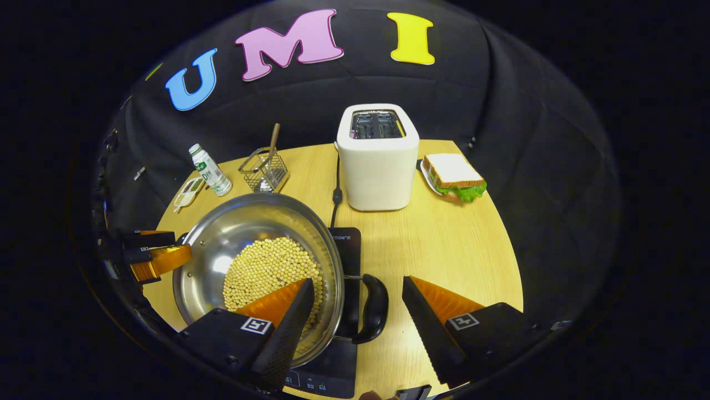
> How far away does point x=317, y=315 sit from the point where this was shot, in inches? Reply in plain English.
The distance from the camera to point x=317, y=315 is 6.6 inches.
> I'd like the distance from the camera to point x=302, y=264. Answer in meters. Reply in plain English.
From the viewpoint of this photo, point x=302, y=264 is 0.221 meters away.
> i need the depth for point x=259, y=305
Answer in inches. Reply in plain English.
The estimated depth of point x=259, y=305 from the camera is 3.5 inches.
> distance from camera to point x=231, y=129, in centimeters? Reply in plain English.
The range from the camera to point x=231, y=129 is 56.6 centimeters.
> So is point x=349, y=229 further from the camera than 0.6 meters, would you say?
No.
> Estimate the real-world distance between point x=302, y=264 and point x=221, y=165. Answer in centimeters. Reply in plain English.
A straight line from point x=302, y=264 to point x=221, y=165 would be 69.4 centimeters long.
